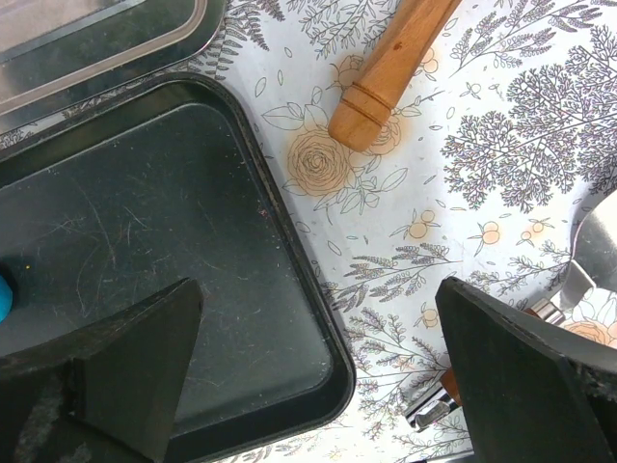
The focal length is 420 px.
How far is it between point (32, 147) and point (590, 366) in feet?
0.956

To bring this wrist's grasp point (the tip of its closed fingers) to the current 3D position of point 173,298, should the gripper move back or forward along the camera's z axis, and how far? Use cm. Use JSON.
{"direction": "back", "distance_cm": 2.4}

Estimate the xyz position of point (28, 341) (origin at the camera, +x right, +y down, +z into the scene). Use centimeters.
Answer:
(-20.3, 8.0, 30.4)

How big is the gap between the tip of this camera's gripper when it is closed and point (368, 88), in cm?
12.7

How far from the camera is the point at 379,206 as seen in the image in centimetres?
26.7

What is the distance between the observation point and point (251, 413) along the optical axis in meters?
0.303

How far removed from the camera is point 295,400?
0.297 meters

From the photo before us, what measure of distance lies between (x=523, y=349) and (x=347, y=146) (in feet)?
0.558

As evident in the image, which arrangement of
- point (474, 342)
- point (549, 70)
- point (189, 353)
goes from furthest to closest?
1. point (549, 70)
2. point (189, 353)
3. point (474, 342)

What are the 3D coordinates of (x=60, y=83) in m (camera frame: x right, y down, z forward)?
(-0.154, -0.092, 0.263)

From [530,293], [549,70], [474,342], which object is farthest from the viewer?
[530,293]

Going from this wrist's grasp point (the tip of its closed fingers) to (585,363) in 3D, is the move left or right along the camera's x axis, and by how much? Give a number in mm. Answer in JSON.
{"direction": "right", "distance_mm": 45}

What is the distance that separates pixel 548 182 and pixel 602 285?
0.260ft

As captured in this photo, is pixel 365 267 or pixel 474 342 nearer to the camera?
pixel 474 342

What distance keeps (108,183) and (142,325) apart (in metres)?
0.200

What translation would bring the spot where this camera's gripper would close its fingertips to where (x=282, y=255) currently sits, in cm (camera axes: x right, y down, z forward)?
(-2.1, -0.4, 12.9)

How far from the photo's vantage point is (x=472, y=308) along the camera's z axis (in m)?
0.114

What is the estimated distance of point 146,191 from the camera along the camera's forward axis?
0.900ft

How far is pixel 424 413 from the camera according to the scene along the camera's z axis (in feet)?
0.914

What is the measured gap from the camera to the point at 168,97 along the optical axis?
0.832ft

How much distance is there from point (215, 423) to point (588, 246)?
0.937ft

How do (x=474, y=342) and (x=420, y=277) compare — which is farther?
(x=420, y=277)

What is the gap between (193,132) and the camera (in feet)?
0.866

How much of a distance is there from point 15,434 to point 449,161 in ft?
0.812

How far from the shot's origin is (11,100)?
26.7cm

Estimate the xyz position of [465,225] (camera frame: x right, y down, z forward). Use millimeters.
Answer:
(101, -4, 266)
